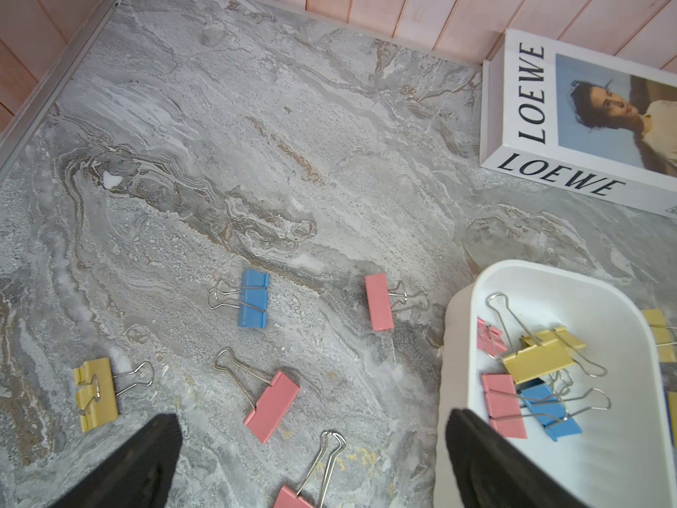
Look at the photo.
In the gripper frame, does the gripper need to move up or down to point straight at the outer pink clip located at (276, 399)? Down.
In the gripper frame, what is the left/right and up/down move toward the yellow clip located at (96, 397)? Left: 17.3 cm / down: 10.6 cm.
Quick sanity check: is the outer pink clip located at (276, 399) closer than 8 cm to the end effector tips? No.
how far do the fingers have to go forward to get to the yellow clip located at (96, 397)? ~9.4 cm.
